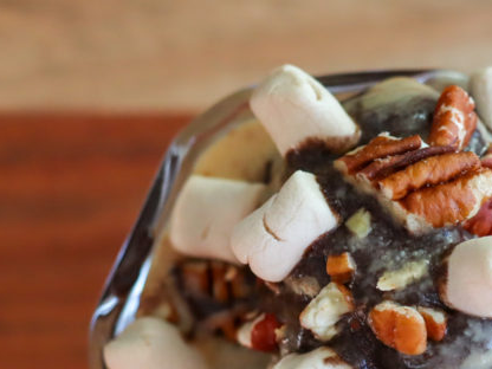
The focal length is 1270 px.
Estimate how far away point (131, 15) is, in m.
0.275
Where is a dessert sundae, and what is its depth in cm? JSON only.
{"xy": [388, 328], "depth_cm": 17.9}
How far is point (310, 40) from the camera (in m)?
0.277
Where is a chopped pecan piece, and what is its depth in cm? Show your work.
Pixel: (427, 174)
Edges: (380, 189), (477, 157)
Span in pixels = sqrt((477 - 380)^2 + (189 - 157)^2) = 102 px
Real span: about 1.4 cm
Distance from the camera = focal length * real span / span in pixels = 1270 * 1.4 / 102 = 17.4 cm
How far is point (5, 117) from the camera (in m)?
0.271
